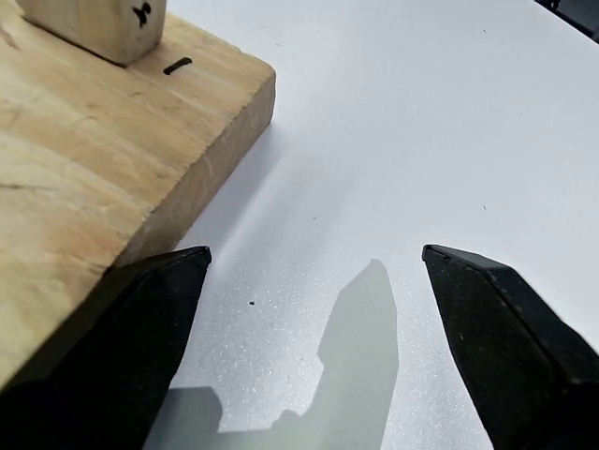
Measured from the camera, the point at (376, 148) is 5.9 inches away.
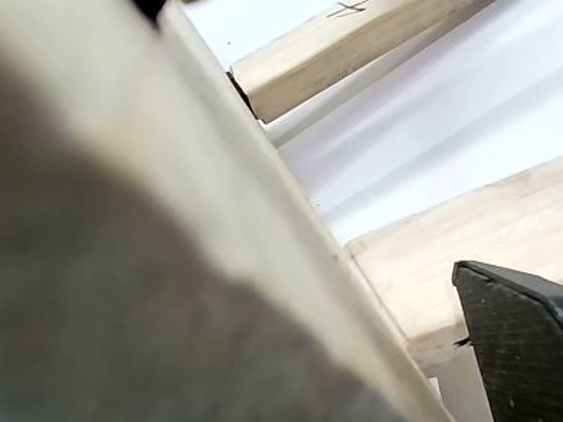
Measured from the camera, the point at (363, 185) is 7.2 inches away.
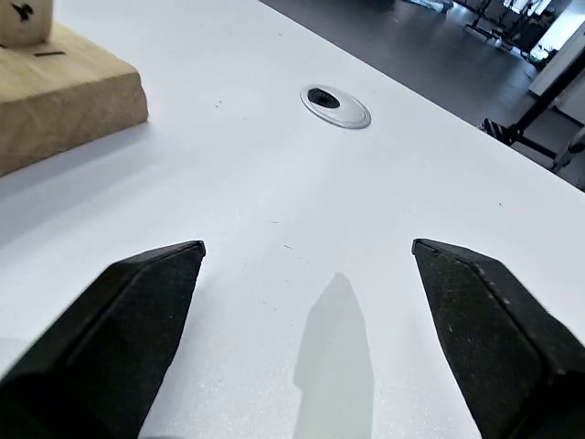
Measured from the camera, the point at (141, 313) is 2.5 inches away.
